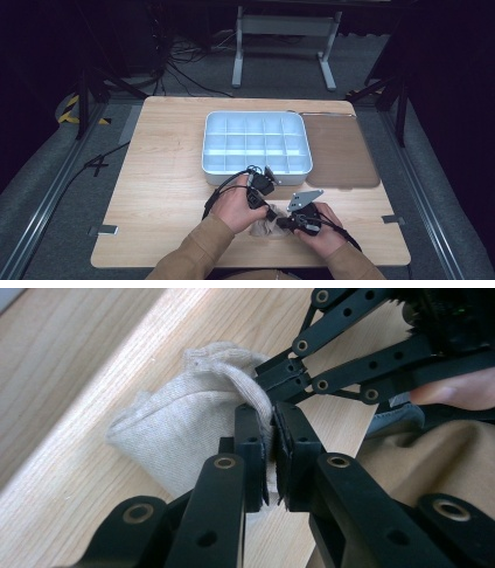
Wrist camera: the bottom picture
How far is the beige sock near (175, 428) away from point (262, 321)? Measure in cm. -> 10.0
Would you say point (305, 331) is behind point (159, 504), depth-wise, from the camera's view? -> Yes
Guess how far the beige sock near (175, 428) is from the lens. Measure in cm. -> 11.3
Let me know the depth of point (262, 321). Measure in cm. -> 16.9
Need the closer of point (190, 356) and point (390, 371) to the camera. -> point (390, 371)
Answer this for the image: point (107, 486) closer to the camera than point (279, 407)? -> No
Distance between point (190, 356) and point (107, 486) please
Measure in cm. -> 8.3
